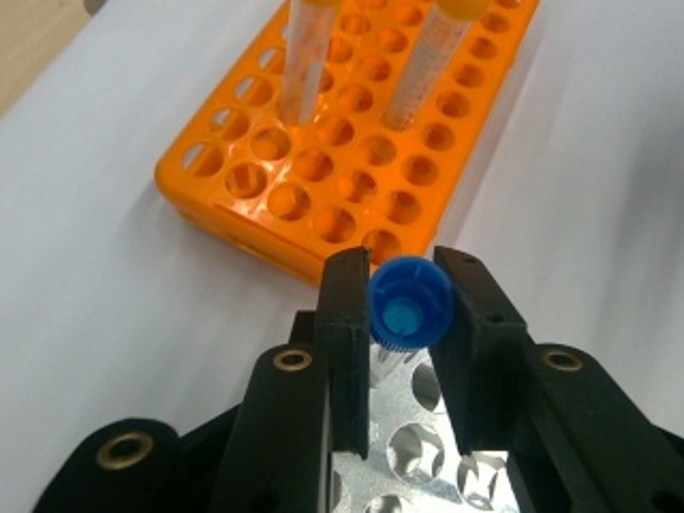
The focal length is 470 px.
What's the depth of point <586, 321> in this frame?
249 millimetres
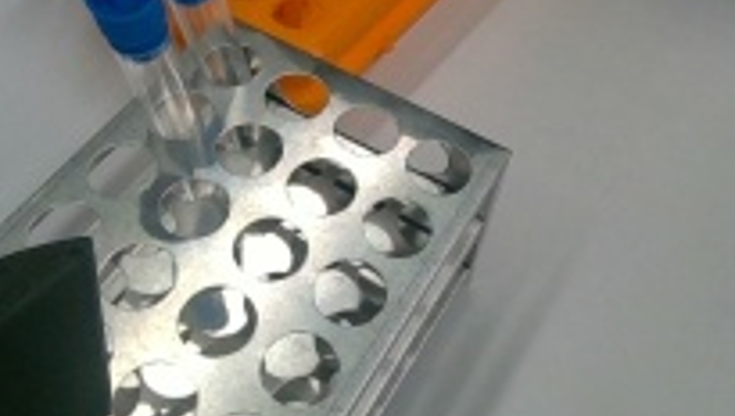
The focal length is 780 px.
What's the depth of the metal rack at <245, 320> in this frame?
190 millimetres
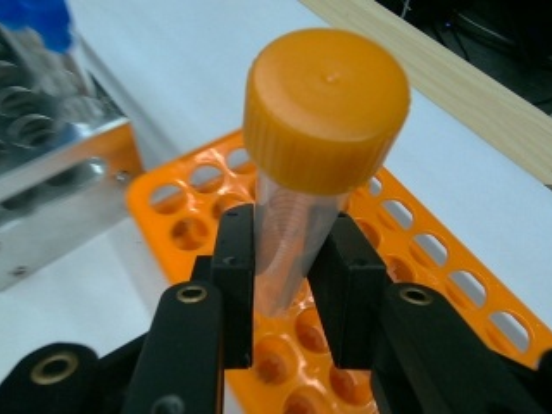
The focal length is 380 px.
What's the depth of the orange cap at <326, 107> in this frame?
43 millimetres
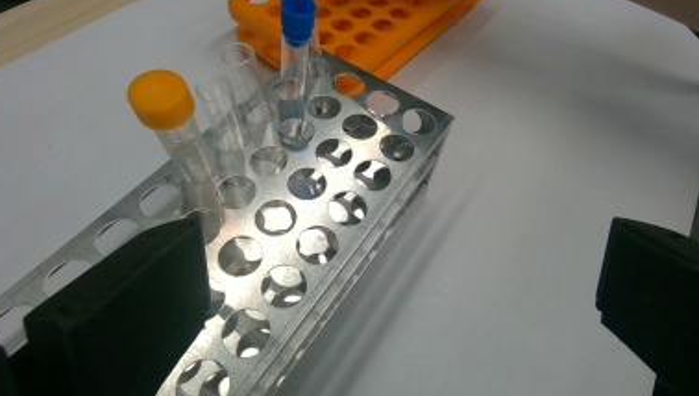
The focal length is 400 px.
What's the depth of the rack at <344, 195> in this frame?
194 millimetres
